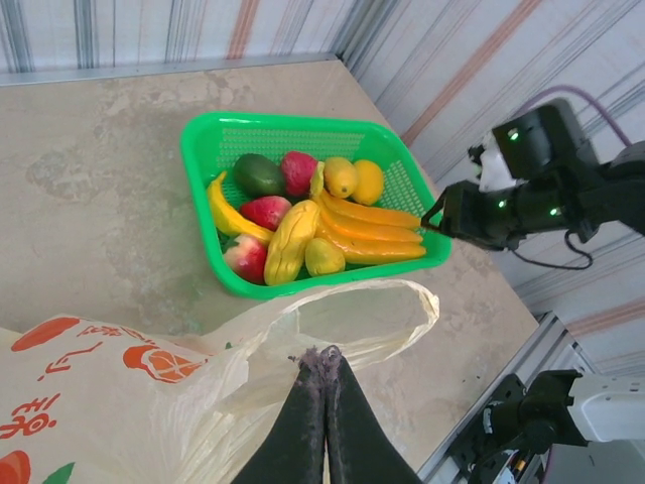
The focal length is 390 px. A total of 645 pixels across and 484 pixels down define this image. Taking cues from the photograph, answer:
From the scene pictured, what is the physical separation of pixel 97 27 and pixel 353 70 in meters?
0.55

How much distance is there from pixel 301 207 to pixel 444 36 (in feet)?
1.67

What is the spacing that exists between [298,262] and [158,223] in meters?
0.19

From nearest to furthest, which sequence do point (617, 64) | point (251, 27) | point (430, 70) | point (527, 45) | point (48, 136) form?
point (48, 136)
point (617, 64)
point (527, 45)
point (251, 27)
point (430, 70)

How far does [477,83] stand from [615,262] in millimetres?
408

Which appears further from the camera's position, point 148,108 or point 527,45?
point 527,45

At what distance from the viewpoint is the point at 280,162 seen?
60.1 centimetres

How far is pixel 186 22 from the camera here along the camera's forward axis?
0.64 meters

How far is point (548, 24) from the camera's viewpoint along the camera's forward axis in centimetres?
63.8

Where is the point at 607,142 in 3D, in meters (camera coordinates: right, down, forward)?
(0.471, -0.158, 0.633)

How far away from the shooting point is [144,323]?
1.465 ft

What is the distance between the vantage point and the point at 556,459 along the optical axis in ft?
1.99

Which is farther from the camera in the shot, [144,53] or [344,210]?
[144,53]

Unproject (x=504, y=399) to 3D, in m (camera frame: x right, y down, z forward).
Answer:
(0.291, 0.250, 0.609)

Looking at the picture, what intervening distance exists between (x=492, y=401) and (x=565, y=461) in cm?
15.8

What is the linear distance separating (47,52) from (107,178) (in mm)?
219

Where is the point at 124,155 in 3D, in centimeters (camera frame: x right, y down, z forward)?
(-26.8, -11.5, 53.9)

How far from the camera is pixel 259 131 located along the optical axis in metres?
0.55

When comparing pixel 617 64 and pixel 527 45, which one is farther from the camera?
pixel 527 45

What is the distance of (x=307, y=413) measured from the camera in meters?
0.07

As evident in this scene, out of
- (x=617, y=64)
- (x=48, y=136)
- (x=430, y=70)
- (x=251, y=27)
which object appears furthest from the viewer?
(x=430, y=70)

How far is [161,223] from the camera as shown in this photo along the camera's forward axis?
514mm

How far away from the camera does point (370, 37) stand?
87.9 cm
